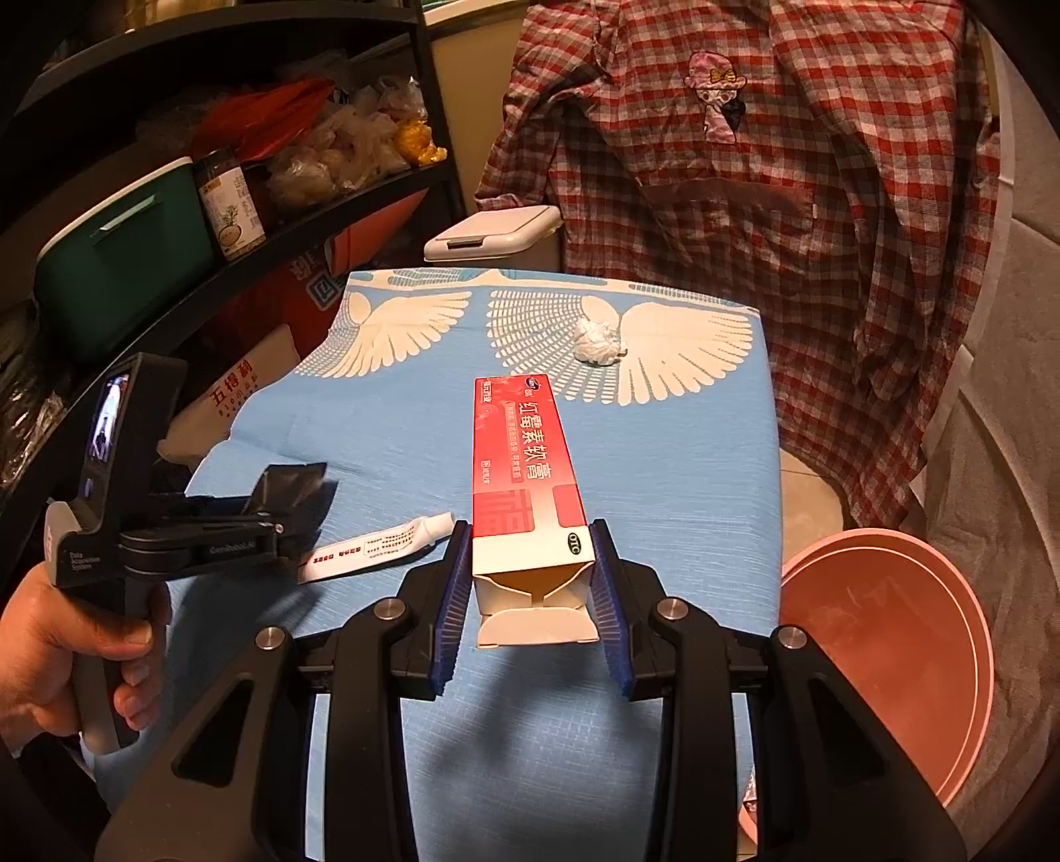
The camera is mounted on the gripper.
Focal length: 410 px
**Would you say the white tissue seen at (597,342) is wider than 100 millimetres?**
nope

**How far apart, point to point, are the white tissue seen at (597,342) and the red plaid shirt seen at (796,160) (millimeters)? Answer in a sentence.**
Taking depth into account, the white tissue seen at (597,342) and the red plaid shirt seen at (796,160) are 406 millimetres apart.

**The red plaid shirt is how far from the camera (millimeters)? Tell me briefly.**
The depth of the red plaid shirt is 353 millimetres.

